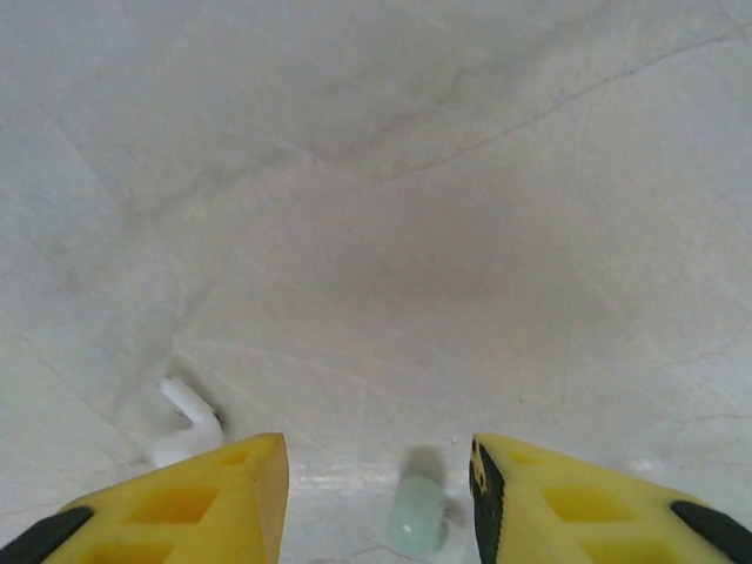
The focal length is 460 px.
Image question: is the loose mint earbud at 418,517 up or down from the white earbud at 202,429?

Down.

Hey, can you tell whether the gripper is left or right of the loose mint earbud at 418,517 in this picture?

Left.

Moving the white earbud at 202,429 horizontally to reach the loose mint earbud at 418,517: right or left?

Right.

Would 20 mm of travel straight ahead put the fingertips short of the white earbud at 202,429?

Yes.

